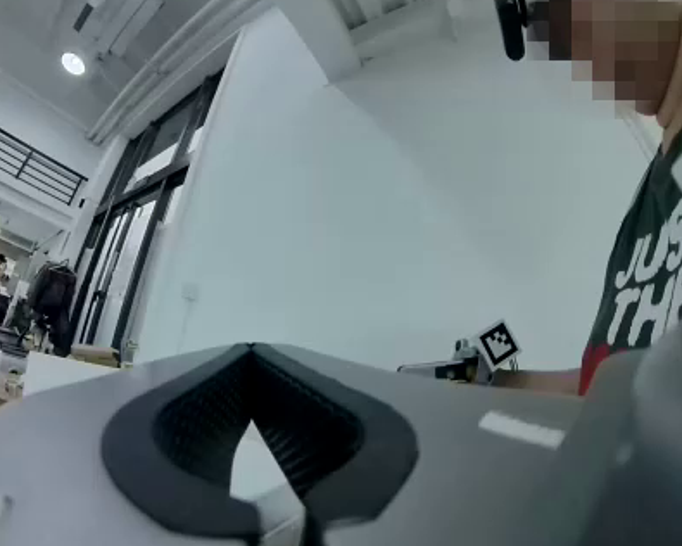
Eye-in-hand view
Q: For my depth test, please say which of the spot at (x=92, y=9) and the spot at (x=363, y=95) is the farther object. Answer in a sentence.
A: Checking the spot at (x=92, y=9) against the spot at (x=363, y=95), the farther from the camera turns out to be the spot at (x=92, y=9).
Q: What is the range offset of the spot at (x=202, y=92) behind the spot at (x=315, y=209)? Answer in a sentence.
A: The front-to-back separation from the spot at (x=315, y=209) back to the spot at (x=202, y=92) is 168 centimeters.
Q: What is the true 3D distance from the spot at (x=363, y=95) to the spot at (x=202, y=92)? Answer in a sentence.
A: The Euclidean distance from the spot at (x=363, y=95) to the spot at (x=202, y=92) measures 310 centimeters.
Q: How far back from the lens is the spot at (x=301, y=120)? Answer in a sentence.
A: The spot at (x=301, y=120) sits 125 centimeters from the camera.
